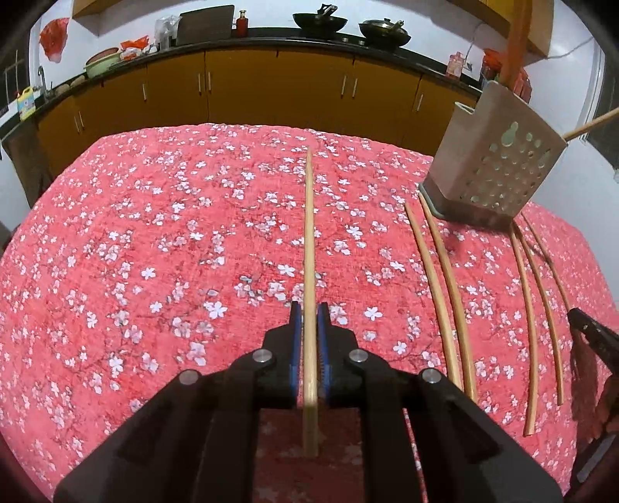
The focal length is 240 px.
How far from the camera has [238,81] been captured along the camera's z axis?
945 millimetres

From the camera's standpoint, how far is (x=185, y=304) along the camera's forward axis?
0.397 ft

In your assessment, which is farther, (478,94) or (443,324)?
(478,94)

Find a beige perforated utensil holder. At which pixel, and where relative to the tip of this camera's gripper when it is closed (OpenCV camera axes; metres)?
(495, 169), offset (0.168, -0.109, 0.024)

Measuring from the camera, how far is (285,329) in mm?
95

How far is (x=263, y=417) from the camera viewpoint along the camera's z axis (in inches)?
3.58

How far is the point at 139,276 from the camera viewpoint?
0.414ft

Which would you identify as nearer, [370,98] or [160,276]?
[160,276]

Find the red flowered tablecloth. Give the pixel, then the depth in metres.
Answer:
(154, 251), 0.140 metres

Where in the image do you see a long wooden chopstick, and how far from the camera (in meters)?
(309, 231), 0.161 meters

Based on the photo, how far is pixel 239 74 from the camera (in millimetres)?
916

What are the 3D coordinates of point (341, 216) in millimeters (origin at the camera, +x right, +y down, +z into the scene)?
(25, -28, 184)

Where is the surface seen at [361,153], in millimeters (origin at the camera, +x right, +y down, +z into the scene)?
(63, -118, 260)

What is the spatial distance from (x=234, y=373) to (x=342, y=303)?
8.2 cm

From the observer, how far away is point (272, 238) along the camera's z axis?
162mm

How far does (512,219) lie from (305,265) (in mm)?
256

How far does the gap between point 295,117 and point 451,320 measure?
1.274m

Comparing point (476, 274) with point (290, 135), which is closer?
point (476, 274)

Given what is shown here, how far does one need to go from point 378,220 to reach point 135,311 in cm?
18.8

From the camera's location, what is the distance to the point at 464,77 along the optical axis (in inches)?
46.78
